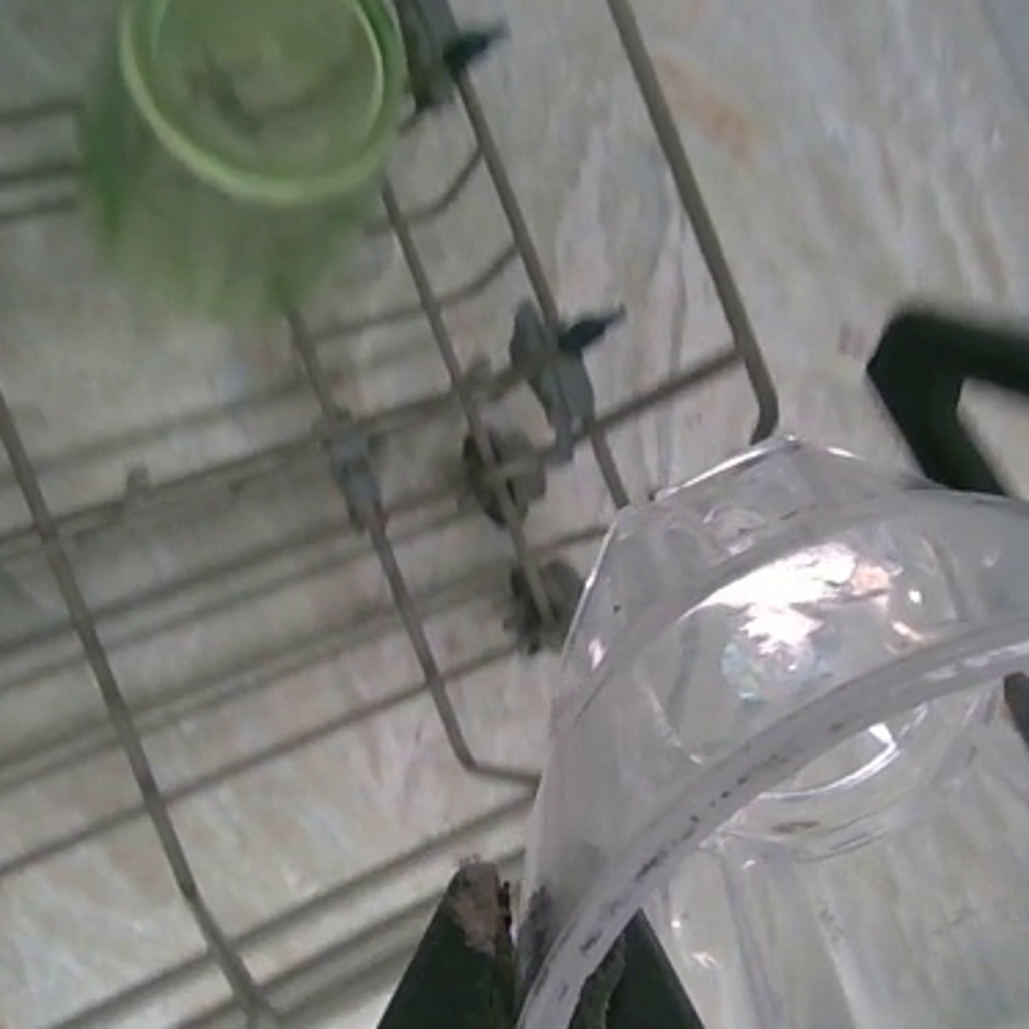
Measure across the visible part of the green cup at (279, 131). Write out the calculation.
Physical size ~ 6.3 cm
Edges: (106, 63), (380, 172)
Apparent size = sqrt((380 - 106)**2 + (172 - 63)**2) = 295 px
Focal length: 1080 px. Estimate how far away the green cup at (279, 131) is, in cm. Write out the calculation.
Distance from the camera = focal length * physical size / apparent size = 1080 * 6.3 / 295 = 23.1 cm
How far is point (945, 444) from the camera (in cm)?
16.4
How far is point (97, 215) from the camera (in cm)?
28.9
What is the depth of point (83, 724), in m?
0.33
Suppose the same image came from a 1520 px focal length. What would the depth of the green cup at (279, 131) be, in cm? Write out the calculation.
Distance from the camera = focal length * physical size / apparent size = 1520 * 6.3 / 295 = 32.5 cm
